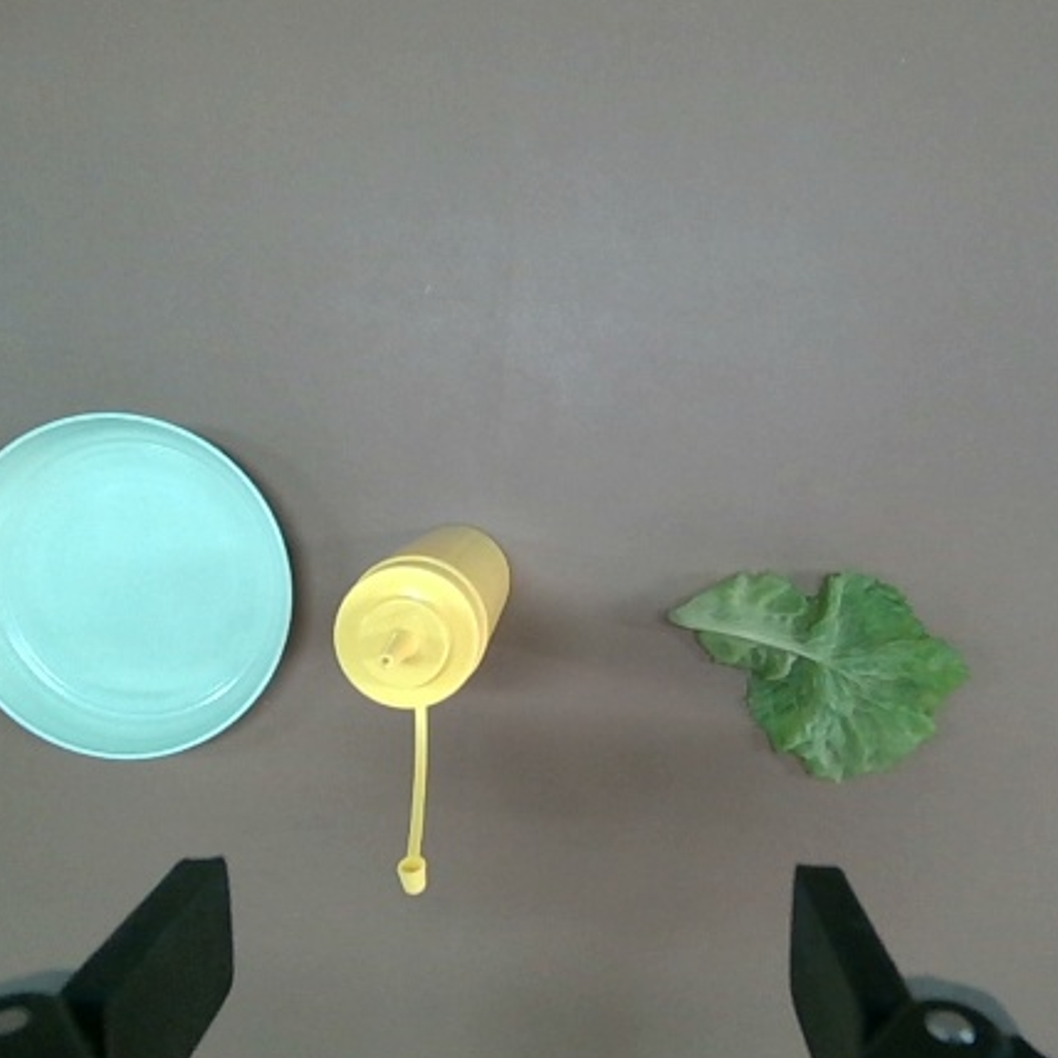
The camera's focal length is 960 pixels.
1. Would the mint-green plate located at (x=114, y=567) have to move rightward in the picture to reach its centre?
yes
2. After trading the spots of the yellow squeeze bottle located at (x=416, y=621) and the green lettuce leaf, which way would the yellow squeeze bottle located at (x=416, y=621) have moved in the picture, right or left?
right
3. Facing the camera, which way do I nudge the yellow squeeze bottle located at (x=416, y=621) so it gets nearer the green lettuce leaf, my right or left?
left
